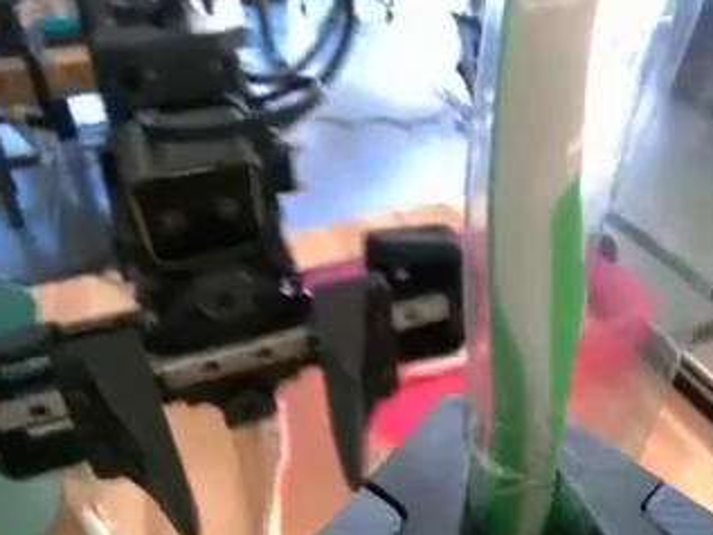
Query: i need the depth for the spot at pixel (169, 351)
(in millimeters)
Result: around 276 mm
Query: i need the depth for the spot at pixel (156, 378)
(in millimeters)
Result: around 271 mm
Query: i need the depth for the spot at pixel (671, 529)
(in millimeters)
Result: around 62 mm
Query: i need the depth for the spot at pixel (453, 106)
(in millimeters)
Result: around 3445 mm
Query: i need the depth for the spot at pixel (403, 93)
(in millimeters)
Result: around 3665 mm
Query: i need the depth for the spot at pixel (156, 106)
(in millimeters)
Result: around 310 mm
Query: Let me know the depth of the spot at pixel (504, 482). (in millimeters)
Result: around 72 mm
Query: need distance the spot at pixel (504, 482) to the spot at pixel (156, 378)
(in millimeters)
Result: around 218 mm
